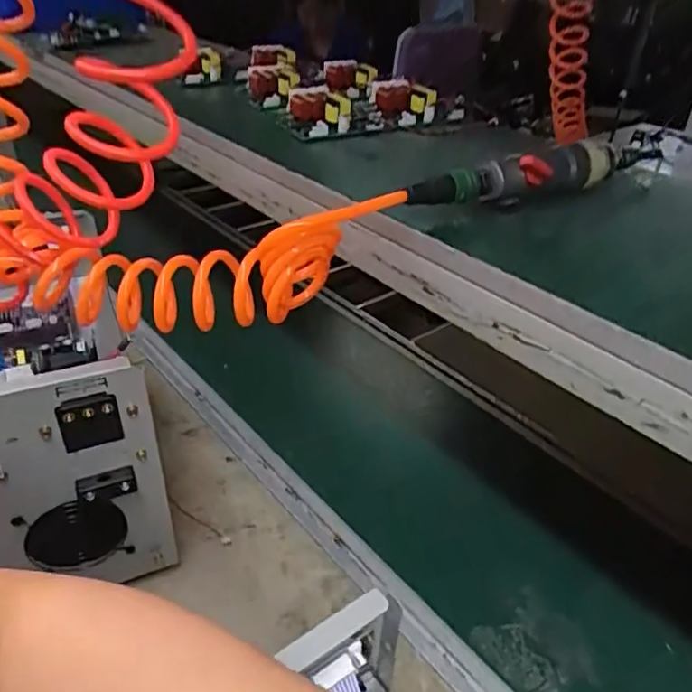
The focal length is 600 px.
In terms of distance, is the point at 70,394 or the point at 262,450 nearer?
the point at 70,394

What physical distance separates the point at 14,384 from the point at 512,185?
423mm

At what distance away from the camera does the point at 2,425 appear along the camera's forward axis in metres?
0.48

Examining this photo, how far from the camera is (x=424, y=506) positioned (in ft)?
2.82

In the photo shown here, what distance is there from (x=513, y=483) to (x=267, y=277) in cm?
69.5

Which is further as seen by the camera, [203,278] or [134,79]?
[203,278]

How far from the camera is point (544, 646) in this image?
60.9 centimetres

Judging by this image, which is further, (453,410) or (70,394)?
(453,410)

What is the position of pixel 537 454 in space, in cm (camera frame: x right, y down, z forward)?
(30.1, 17.0, 94.6)

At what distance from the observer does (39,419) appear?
0.49 metres

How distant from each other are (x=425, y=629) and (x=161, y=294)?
436 mm

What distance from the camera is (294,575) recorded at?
66.3cm

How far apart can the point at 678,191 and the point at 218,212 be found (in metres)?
1.19

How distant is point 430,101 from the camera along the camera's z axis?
68.9 centimetres

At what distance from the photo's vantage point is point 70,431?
50.8cm

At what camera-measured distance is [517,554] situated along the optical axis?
83.7 centimetres

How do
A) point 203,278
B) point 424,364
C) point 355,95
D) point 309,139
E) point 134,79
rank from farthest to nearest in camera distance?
point 424,364, point 355,95, point 309,139, point 203,278, point 134,79

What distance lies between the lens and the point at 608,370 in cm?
37.0

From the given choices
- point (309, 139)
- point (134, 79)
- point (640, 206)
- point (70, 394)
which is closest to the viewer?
point (134, 79)

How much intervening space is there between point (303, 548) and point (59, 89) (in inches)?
32.12

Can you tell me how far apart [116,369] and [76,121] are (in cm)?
19.3

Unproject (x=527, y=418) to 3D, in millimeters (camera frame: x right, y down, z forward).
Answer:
(270, 108, 899)

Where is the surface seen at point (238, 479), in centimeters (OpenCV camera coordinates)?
(-13.9, 17.4, 78.7)
